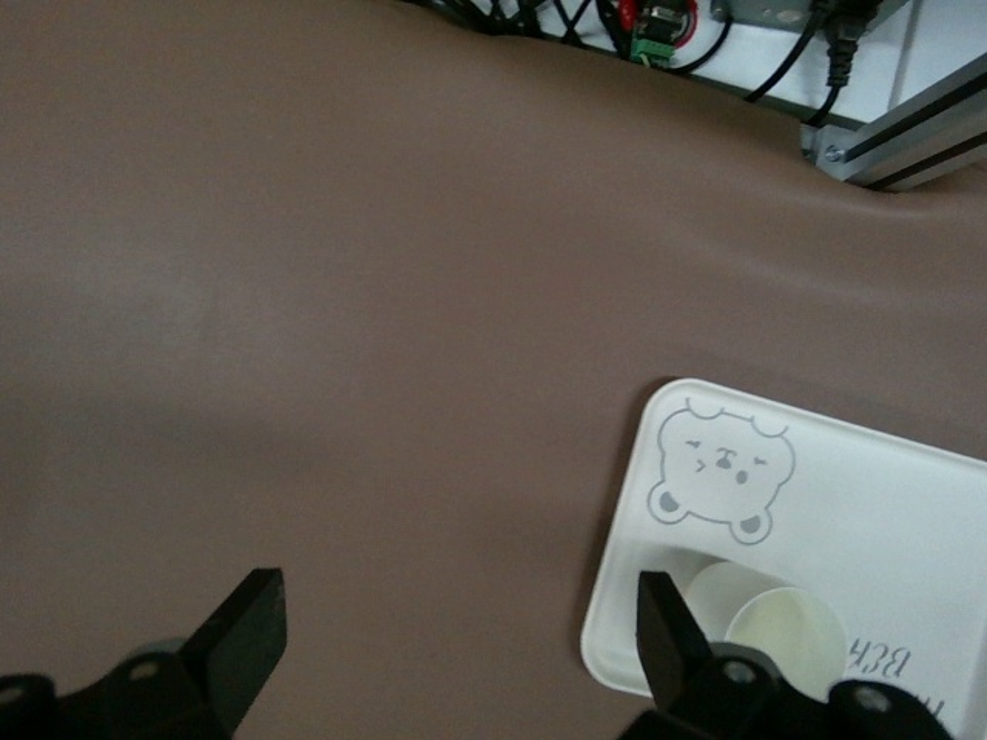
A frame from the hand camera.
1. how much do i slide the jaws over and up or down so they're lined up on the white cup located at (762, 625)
The offset is 185 mm right and 122 mm down.
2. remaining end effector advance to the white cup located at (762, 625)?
219 mm in the pointing direction.
